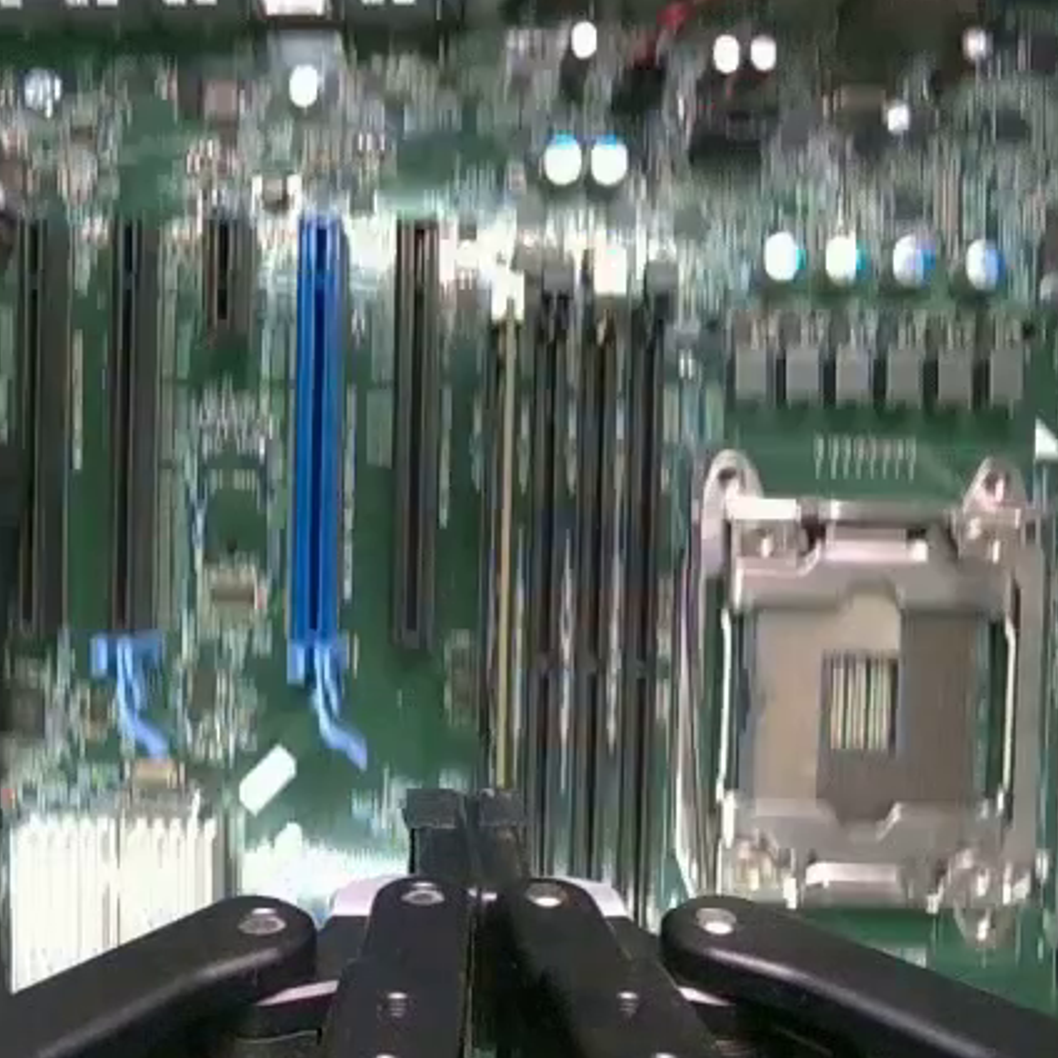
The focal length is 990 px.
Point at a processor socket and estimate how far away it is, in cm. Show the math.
Position in the image: (879, 697)
Endpoints: (859, 904), (873, 503)
Size in pixels = √((873 − 859)² + (904 − 503)²) = 401 px
Real size ≈ 8.5 cm
Distance from the camera = focal length × real size / size in pixels = 990 × 8.5 / 401 = 21.0 cm
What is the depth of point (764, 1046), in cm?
9.6
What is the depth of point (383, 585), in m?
0.215
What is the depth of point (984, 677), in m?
0.207
